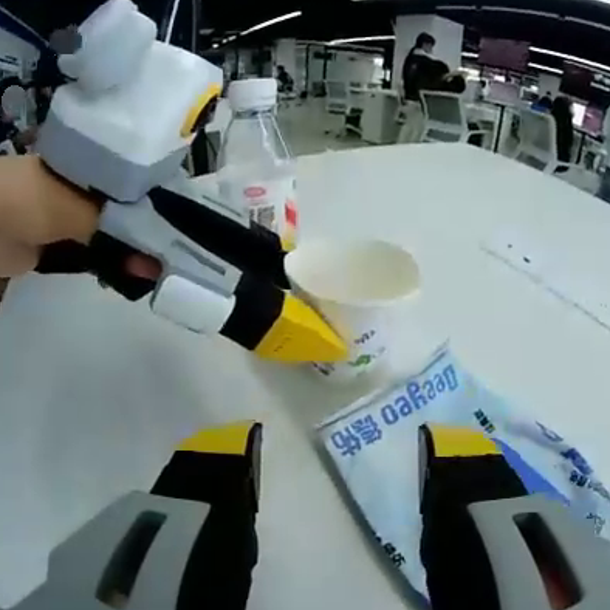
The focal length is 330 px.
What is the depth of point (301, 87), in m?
5.069
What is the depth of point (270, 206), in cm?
21.1
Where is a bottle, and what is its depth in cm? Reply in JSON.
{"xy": [254, 175], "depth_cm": 19.8}
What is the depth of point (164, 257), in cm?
10.9
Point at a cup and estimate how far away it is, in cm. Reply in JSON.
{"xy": [361, 284], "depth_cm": 19.0}
